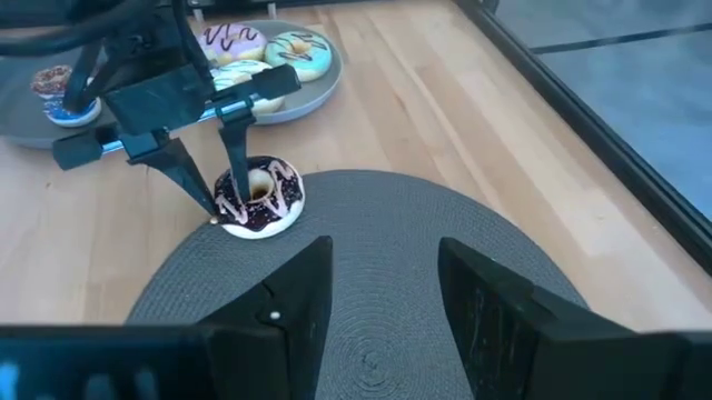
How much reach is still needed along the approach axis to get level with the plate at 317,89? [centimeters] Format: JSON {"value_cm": 34.8}
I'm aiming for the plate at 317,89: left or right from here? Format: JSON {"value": "left"}
